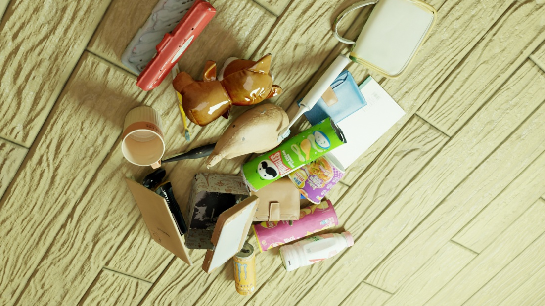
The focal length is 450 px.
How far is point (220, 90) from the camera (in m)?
0.834
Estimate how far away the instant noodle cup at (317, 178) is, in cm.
105.1
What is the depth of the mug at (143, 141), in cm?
92.6
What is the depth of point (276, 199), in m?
1.087
